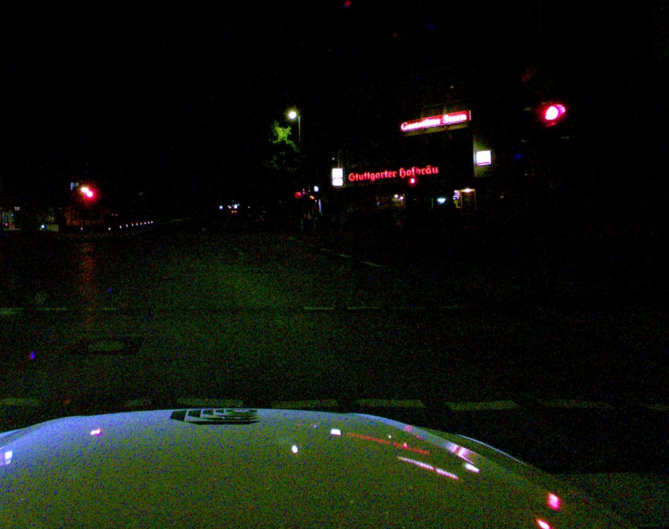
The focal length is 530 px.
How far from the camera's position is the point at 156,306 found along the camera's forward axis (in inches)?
324

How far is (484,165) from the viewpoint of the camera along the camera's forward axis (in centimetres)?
3600

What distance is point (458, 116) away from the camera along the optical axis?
35.4 metres

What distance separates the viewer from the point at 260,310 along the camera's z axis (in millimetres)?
8071

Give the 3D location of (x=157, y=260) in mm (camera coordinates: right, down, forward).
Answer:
(-5458, -65, 16090)

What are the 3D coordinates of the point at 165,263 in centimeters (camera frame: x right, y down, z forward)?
(-491, 3, 1524)

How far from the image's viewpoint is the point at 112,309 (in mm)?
7955

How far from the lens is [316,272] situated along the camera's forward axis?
1341cm

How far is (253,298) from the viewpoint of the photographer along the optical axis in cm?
922

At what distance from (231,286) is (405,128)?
2939 centimetres

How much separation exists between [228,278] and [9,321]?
5469 mm

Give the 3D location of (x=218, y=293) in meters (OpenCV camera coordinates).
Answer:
(-2.12, 0.55, 9.79)

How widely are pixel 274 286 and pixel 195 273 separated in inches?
109

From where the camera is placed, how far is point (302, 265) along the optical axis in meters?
15.0

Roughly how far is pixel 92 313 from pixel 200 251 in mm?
13019

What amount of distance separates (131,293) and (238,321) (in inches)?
128

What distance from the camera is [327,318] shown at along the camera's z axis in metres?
7.80
